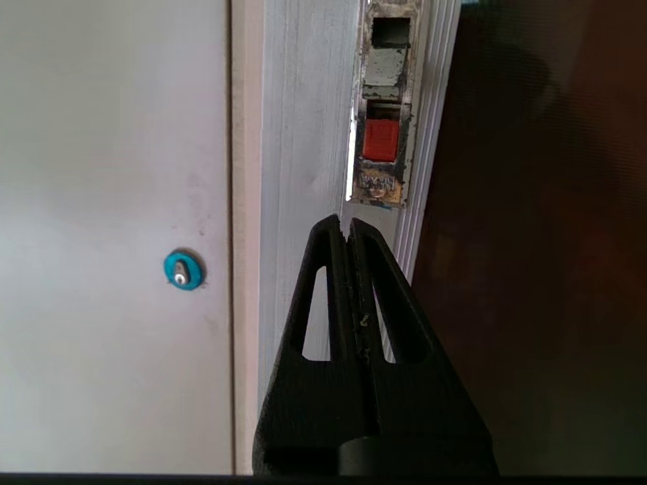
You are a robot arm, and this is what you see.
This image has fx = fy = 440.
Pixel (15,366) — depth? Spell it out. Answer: sixty-seven centimetres
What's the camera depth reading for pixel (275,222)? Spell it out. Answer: nineteen centimetres
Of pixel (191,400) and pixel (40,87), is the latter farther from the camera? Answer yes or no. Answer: no
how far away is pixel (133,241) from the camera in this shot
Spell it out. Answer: fifty-two centimetres
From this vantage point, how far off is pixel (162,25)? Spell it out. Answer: forty-one centimetres
